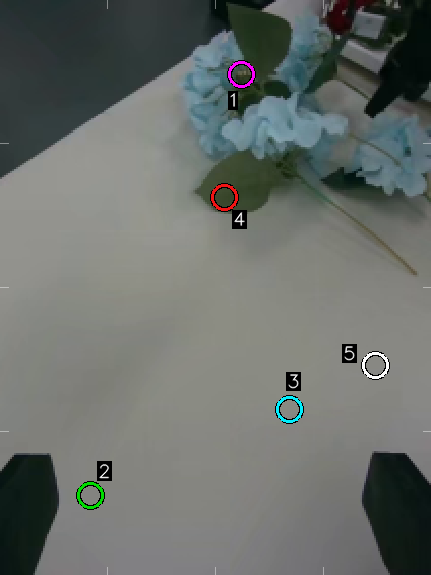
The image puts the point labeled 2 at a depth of 11.4 inches.
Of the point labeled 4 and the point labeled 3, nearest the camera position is the point labeled 3.
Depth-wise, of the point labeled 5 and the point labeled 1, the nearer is the point labeled 5.
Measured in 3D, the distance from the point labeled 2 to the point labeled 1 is 20.3 inches.
